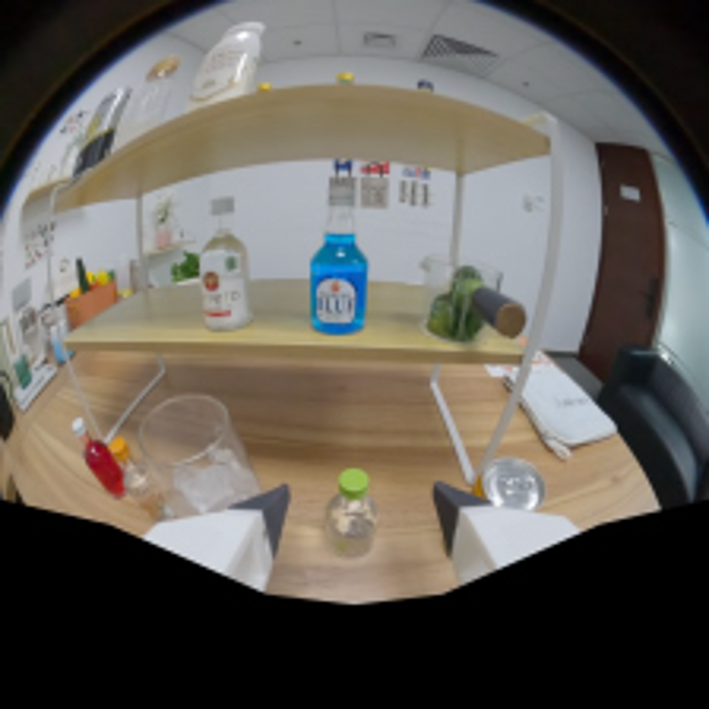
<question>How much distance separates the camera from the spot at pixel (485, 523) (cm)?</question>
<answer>about 7 cm</answer>
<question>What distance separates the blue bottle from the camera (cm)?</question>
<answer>about 17 cm</answer>
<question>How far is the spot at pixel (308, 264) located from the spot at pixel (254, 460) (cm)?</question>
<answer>about 181 cm</answer>
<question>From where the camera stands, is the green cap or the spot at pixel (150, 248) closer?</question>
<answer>the green cap</answer>
